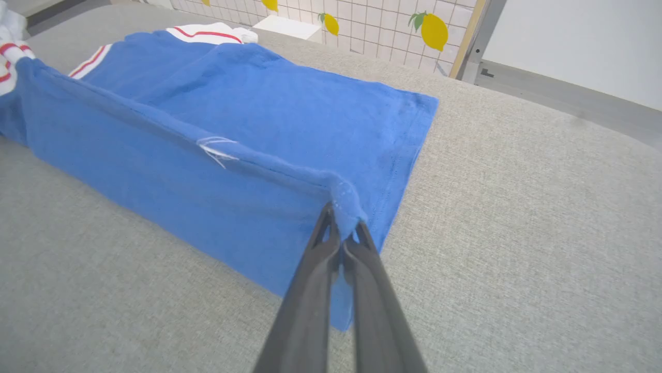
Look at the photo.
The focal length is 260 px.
**Camera-wise, the spot at (x=290, y=259) or the spot at (x=208, y=70), which is closer?
A. the spot at (x=290, y=259)
B. the spot at (x=208, y=70)**
A.

**Tell me the distance from the camera to the spot at (x=234, y=299).
A. 118mm
B. 179mm**
B.

**Find how much deeper the spot at (x=559, y=117) is than the spot at (x=61, y=156) in this image.
A. 54mm
B. 18mm
C. 37mm
D. 26mm**
A.

**How far is the spot at (x=402, y=72) from me, looking through this camera?
A. 116mm
B. 345mm
C. 240mm
D. 167mm**
B.

**Can you tell how far the spot at (x=529, y=189) is from the camera?
A. 225mm
B. 664mm
C. 131mm
D. 387mm**
A.

**Estimate how far the spot at (x=234, y=299) lies from the spot at (x=208, y=70) in the physical scene.
A. 125mm
B. 257mm
C. 61mm**
B.

**What's the distance between the spot at (x=61, y=156) and the spot at (x=559, y=117)?
A. 286mm
B. 540mm**
B.

